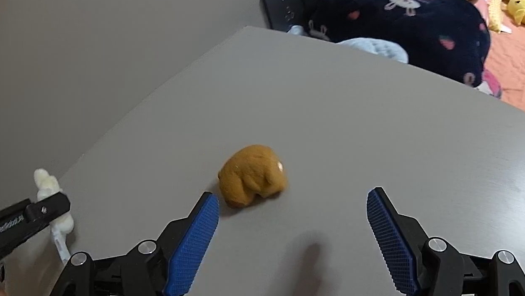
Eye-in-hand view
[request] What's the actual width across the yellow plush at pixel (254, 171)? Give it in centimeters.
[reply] approx. 4.3 centimeters
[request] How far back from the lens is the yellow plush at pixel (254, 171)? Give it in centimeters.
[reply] approx. 15.4 centimeters
